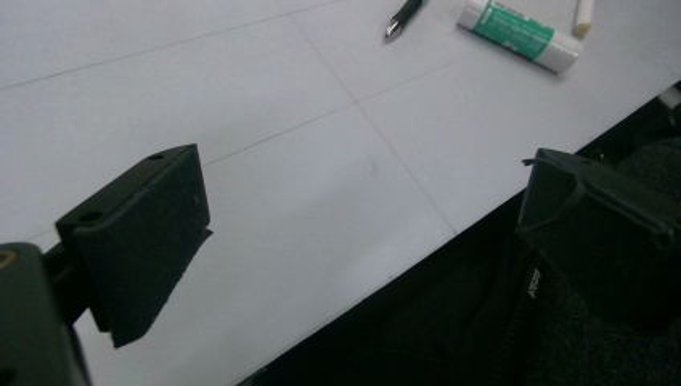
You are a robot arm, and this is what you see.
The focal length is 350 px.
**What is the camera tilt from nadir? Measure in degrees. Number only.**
28

